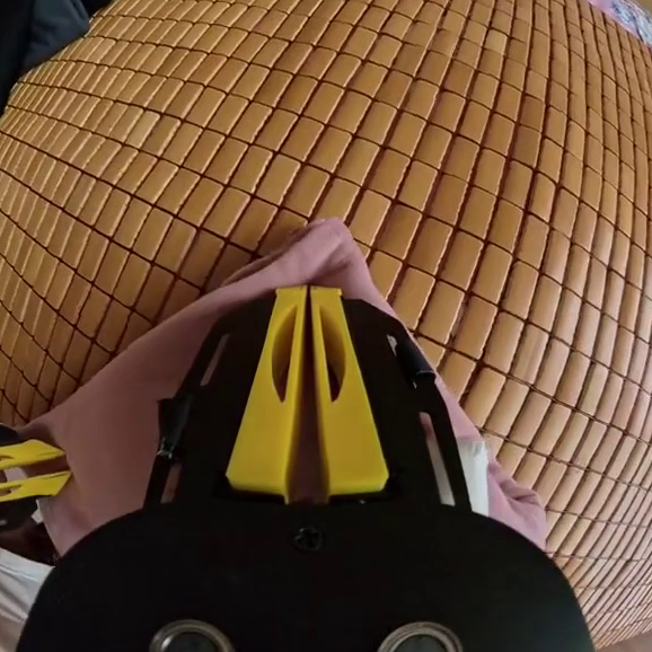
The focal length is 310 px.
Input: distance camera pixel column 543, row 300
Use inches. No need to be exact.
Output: Approx. 7 inches
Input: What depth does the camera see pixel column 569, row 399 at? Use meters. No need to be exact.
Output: Approx. 0.19 meters
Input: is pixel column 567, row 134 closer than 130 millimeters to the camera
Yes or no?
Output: No
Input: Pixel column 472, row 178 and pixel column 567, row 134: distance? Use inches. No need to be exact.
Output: Approx. 5 inches
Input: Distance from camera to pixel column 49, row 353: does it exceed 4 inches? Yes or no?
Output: Yes
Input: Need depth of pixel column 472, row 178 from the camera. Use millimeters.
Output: Approx. 192 millimeters
